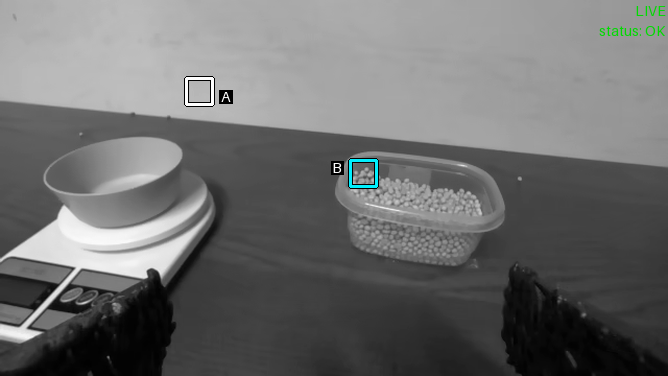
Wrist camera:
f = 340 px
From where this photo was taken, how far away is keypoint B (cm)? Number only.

37.1

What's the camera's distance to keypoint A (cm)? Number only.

62.7

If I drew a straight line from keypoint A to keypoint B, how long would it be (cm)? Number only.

41.2

